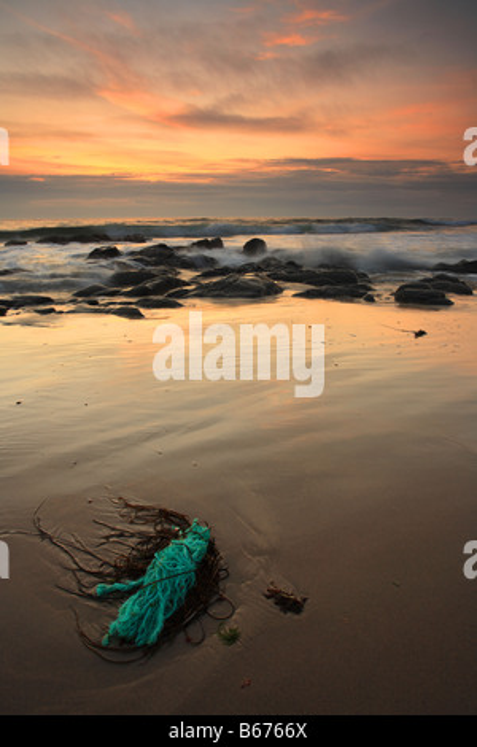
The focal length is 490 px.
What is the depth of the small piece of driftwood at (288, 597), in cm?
192.4
